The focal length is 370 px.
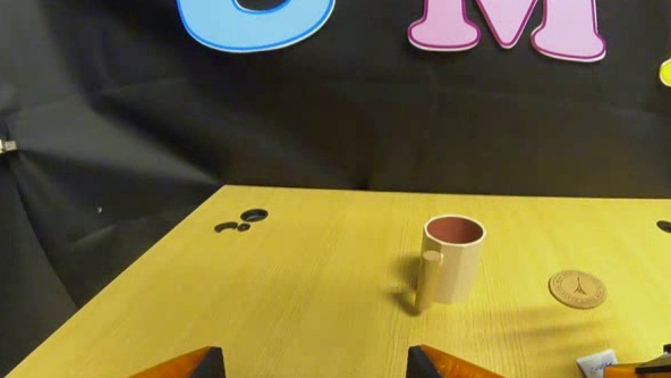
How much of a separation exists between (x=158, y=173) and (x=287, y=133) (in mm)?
308

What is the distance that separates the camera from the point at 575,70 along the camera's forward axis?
50.7cm

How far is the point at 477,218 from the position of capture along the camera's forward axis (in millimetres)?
616

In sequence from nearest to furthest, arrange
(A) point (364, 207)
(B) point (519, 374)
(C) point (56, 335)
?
(B) point (519, 374) → (C) point (56, 335) → (A) point (364, 207)

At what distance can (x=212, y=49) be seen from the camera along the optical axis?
590mm

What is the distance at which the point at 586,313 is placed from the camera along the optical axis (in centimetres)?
36.1

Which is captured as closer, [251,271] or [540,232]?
[251,271]

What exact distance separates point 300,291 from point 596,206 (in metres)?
0.627

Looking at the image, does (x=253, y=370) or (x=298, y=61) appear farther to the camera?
(x=298, y=61)

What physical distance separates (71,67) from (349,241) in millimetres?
719

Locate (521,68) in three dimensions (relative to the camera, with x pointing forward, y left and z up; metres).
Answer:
(0.530, -0.319, 0.231)

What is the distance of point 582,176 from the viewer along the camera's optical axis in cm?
61.9

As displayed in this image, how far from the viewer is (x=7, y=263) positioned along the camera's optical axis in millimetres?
528

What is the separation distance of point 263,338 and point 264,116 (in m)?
0.451

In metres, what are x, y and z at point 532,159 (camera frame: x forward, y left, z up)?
(0.622, -0.377, 0.064)

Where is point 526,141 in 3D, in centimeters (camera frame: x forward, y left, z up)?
(60.4, -35.5, 10.0)

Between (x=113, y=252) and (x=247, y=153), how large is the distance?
410 millimetres

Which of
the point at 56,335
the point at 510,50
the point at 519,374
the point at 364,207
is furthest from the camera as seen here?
the point at 364,207

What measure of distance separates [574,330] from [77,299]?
3.221 ft

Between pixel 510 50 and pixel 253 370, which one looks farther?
pixel 510 50

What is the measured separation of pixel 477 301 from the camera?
1.367ft

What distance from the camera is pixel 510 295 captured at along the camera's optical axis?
0.419 m

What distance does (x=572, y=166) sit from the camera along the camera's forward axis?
0.612 metres
